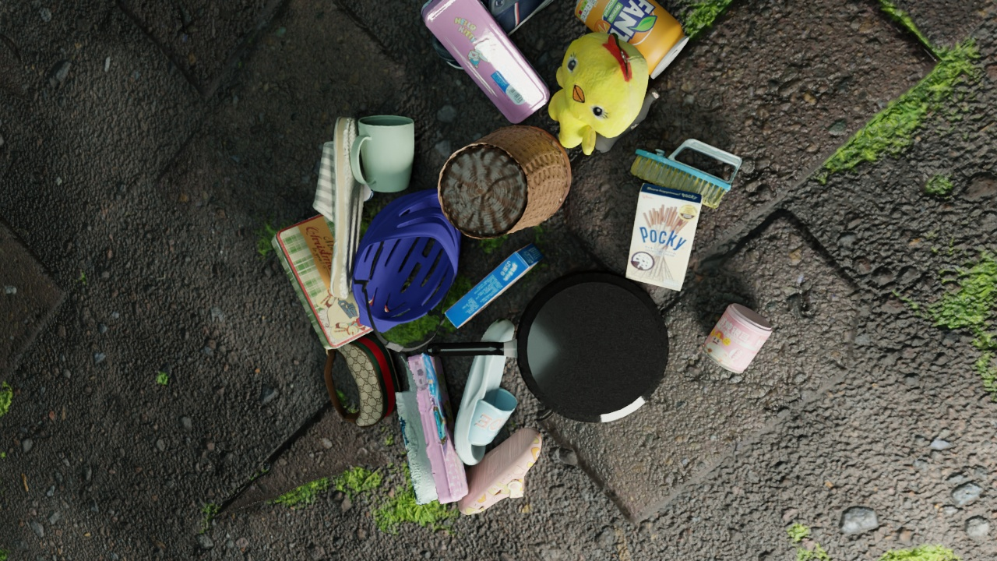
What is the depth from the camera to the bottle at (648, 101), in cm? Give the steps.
Edge pixels: (595, 149), (659, 94)
Physical span across the line of sight: about 11.6 cm
Apparent span = sqrt((659 - 595)^2 + (149 - 94)^2) = 84 px
Focal length: about 710 px
Distance = focal length * physical span / apparent span = 710 * 11.6 / 84 = 98.0 cm
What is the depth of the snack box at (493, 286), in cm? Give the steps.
Edge pixels: (450, 322), (537, 248)
Physical span across the line of sight: about 17.3 cm
Apparent span = sqrt((537 - 450)^2 + (322 - 248)^2) = 114 px
Distance = focal length * physical span / apparent span = 710 * 17.3 / 114 = 107.7 cm
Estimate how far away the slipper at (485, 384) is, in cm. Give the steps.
Edge pixels: (508, 319), (467, 465)
Physical span across the line of sight: about 23.6 cm
Apparent span = sqrt((508 - 467)^2 + (465 - 319)^2) = 152 px
Distance = focal length * physical span / apparent span = 710 * 23.6 / 152 = 110.2 cm
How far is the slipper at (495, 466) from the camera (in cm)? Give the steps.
Edge pixels: (457, 507), (542, 444)
Physical span across the line of sight: about 16.9 cm
Apparent span = sqrt((542 - 457)^2 + (507 - 444)^2) = 106 px
Distance = focal length * physical span / apparent span = 710 * 16.9 / 106 = 113.2 cm
